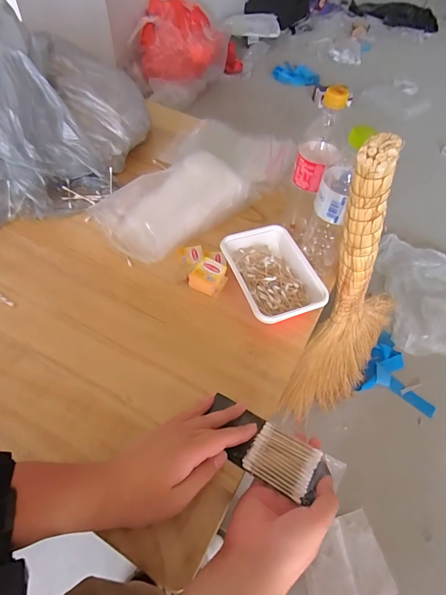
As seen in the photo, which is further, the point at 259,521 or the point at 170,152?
the point at 170,152

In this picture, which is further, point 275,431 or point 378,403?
point 378,403

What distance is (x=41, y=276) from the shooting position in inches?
21.01

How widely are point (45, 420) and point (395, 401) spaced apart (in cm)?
91.3

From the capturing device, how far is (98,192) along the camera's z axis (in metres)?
0.65

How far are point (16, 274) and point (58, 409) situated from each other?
0.795 feet

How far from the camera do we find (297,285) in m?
0.52

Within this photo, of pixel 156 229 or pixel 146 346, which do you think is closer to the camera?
pixel 146 346

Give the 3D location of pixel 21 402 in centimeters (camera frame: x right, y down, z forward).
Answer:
(-24.4, 12.7, 41.7)

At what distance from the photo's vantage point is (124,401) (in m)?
0.42

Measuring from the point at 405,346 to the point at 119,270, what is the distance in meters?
0.93

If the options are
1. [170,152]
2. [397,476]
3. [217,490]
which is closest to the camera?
[217,490]

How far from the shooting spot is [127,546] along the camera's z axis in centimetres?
34.2

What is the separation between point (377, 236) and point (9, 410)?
0.49m

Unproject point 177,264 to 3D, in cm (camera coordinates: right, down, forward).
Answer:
(-7.2, -5.2, 54.8)

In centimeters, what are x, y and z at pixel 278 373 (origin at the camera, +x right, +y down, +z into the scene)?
(7.4, 10.2, 46.1)

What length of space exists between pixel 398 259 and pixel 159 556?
4.339ft

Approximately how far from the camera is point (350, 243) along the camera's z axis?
0.44 m

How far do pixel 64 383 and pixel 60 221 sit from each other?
304 mm

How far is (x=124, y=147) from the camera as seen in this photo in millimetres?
671

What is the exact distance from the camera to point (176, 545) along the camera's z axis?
0.34 meters

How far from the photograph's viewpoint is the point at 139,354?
46.2cm

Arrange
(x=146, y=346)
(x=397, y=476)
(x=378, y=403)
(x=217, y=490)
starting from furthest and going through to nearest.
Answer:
(x=378, y=403), (x=397, y=476), (x=146, y=346), (x=217, y=490)
